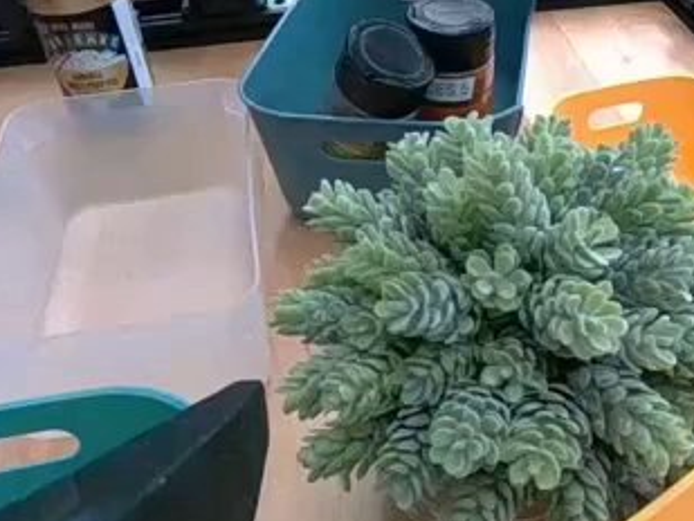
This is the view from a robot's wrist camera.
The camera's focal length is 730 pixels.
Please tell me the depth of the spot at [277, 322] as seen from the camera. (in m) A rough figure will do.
0.24 meters

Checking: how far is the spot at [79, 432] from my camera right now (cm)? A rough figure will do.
24 centimeters

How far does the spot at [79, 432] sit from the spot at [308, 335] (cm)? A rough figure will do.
8 centimeters

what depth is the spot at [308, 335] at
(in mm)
234 millimeters

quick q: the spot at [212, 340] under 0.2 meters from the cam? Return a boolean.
False

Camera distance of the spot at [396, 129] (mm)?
336 millimeters

